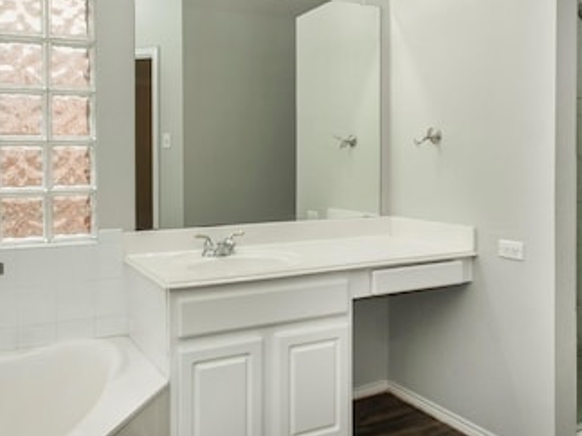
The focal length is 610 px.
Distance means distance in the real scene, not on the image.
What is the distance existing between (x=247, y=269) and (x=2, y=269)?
0.96 metres

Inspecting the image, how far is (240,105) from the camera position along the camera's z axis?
2851 millimetres

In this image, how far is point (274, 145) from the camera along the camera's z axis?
294 cm

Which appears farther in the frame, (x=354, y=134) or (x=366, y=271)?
(x=354, y=134)

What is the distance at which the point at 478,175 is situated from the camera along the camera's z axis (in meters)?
2.68

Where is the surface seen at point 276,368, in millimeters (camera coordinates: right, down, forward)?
(-56, 563, 2315)

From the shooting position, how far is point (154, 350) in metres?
2.26

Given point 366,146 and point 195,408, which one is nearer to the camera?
point 195,408

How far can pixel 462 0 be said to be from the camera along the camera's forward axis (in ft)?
8.88

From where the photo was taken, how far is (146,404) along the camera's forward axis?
1962 millimetres

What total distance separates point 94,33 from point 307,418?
1.76 meters

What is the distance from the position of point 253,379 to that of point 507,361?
1098mm

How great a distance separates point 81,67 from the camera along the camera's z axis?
2525mm

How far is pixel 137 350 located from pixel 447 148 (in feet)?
5.34

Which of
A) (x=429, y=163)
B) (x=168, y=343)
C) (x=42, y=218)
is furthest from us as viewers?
(x=429, y=163)

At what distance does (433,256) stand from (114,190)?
4.52ft

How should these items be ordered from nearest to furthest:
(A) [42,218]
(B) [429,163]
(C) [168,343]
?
(C) [168,343] → (A) [42,218] → (B) [429,163]

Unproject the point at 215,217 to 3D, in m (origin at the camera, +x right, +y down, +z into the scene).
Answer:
(-0.35, -0.01, 2.79)

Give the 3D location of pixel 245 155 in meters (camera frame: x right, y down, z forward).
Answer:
(-0.21, -0.29, 2.87)

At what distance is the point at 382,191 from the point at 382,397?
109cm

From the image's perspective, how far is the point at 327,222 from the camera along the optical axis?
122 inches

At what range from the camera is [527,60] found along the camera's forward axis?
2.41m

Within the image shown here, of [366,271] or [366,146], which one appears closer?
[366,271]
